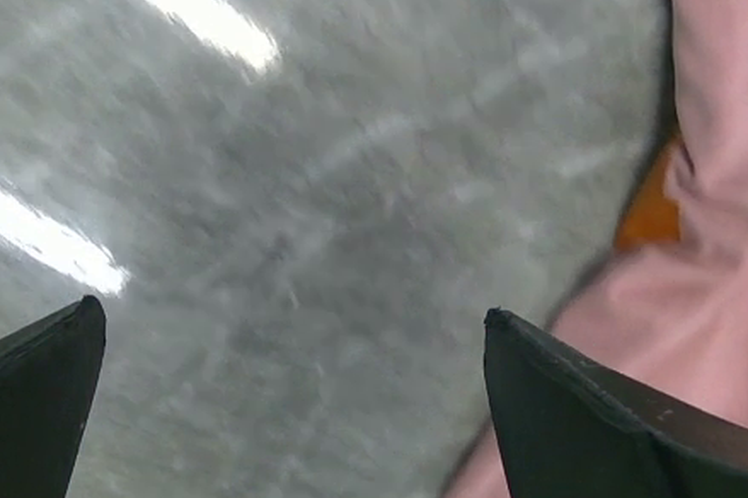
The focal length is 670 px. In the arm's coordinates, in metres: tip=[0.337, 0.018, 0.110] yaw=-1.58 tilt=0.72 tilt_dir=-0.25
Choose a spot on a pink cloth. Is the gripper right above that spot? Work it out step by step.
Pink cloth: at (738, 321)
Where the gripper would land: (248, 239)
Offset right in the picture ≈ 0.200 m
Offset up in the picture ≈ -0.037 m
Picture right, in the arm's axes = (cos(yaw), sin(yaw)) = (cos(-1.58), sin(-1.58)) = (-0.009, -1.000)
Picture up, in the arm's axes = (-sin(yaw), cos(yaw)) = (1.000, -0.009)
Move = offset right × picture right + offset up × picture up = 0.200 × (-0.009, -1.000) + (-0.037) × (1.000, -0.009) = (-0.039, -0.200) m
Goal = tip + move = (0.337, 0.018) + (-0.039, -0.200) = (0.298, -0.182) m
Length of the move = √((-0.039)² + (-0.200)²) = 0.204 m
Lined up (within 0.02 m)? 0.204 ≥ 0.02, so no
